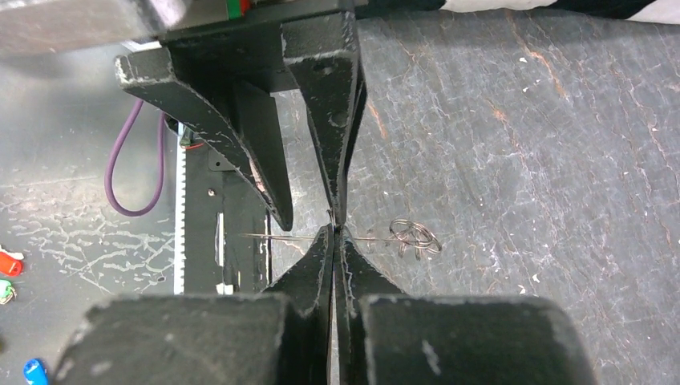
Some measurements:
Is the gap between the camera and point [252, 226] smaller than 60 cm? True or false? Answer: True.
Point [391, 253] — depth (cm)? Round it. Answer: 46
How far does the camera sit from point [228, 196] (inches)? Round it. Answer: 19
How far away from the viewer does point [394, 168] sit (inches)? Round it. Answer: 19
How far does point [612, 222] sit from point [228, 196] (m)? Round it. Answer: 0.52
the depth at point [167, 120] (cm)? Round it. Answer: 50
